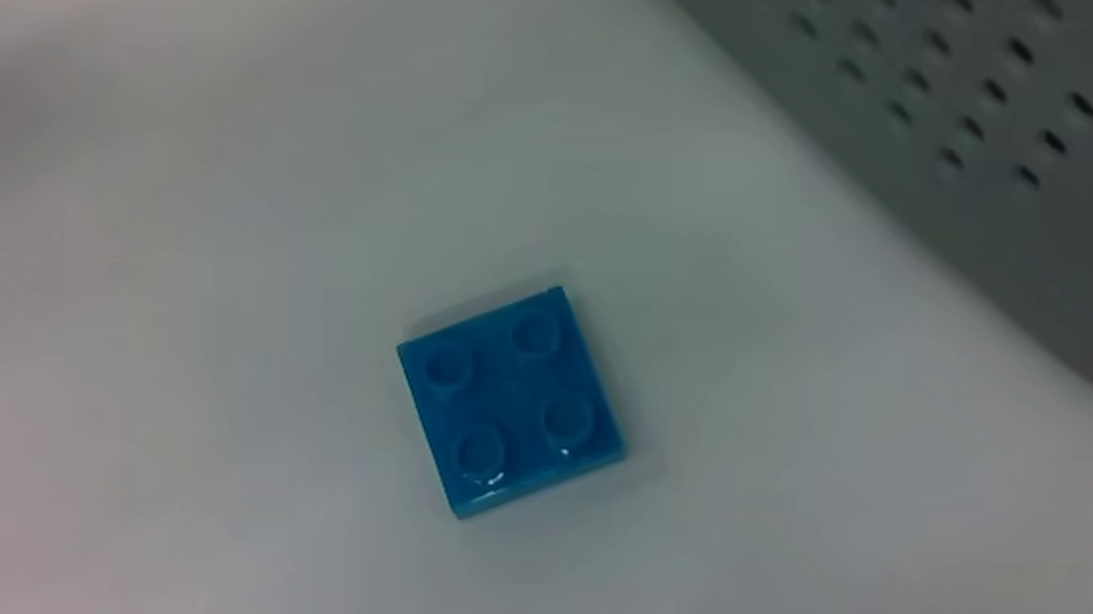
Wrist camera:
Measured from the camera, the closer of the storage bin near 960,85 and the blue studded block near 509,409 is the storage bin.
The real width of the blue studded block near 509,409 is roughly 3.2 cm.
